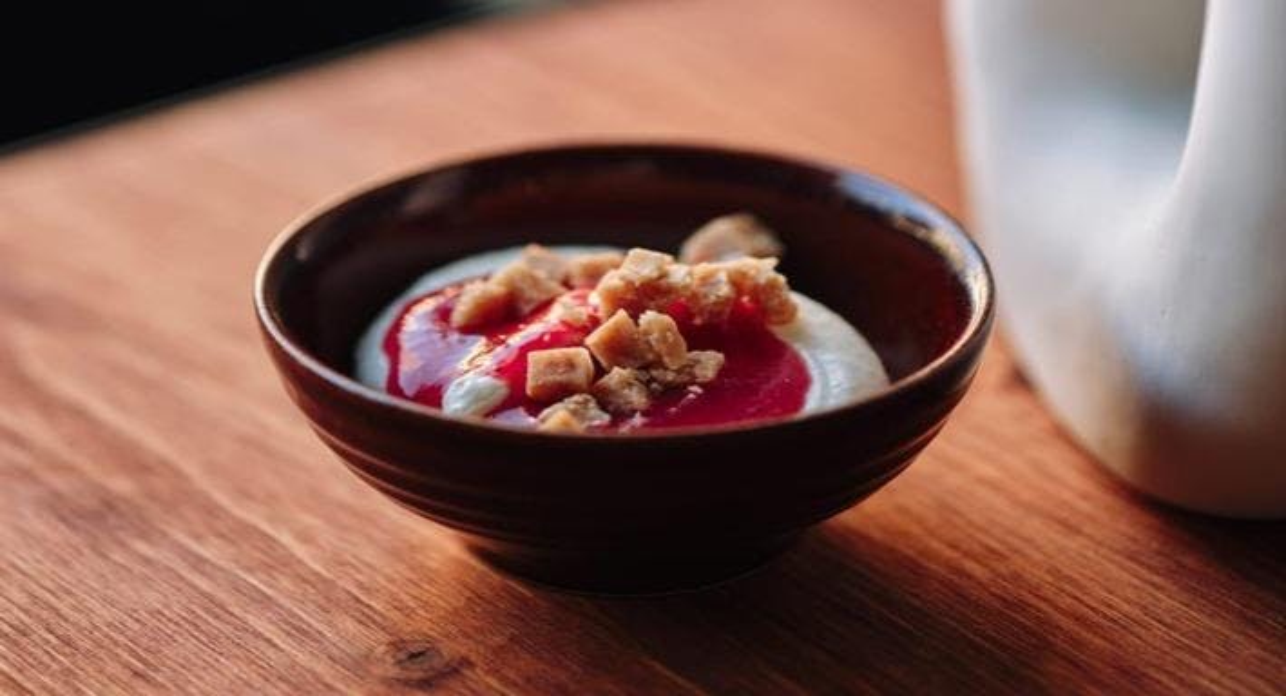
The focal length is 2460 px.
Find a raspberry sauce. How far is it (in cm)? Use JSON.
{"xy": [508, 350], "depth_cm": 39.7}
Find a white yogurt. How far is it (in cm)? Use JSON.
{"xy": [803, 334], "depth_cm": 41.0}
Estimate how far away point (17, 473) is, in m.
0.442
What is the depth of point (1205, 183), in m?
0.403
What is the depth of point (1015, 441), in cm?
45.2
